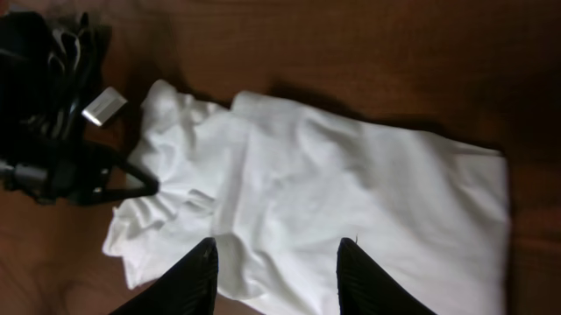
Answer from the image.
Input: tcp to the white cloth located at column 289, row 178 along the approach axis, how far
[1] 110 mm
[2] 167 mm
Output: 2
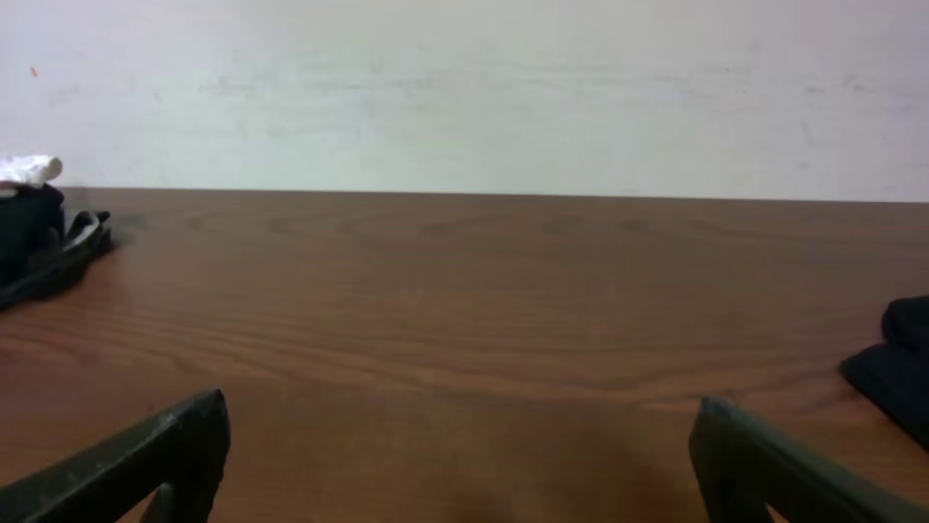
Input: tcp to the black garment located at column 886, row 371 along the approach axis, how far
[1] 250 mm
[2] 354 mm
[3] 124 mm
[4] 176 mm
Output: 4
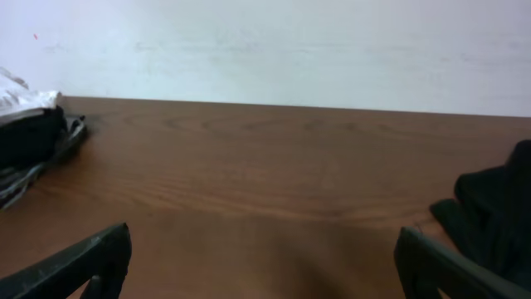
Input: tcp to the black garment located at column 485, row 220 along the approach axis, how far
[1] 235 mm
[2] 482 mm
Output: 1
